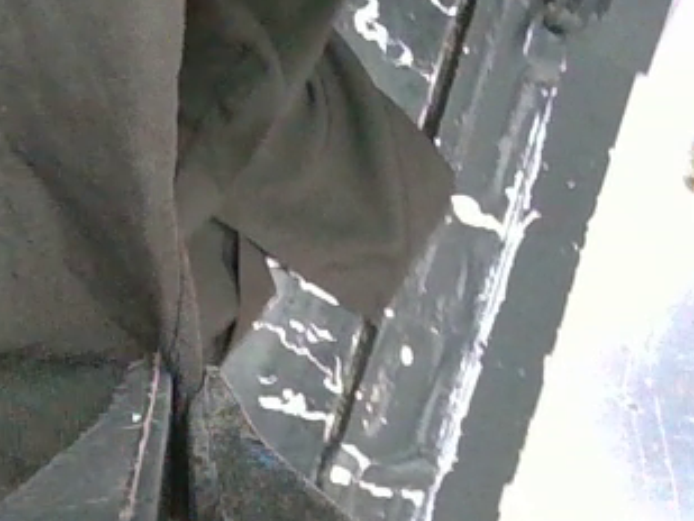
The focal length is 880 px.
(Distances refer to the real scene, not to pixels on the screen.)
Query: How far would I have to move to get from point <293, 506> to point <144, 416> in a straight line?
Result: 3.2 centimetres
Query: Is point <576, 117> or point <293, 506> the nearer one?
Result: point <293, 506>
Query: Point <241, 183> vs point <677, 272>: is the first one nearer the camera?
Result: yes
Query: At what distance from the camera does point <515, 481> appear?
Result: 55.5 centimetres
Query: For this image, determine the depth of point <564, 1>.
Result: 52.9 centimetres
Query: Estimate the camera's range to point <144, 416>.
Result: 10.8 centimetres
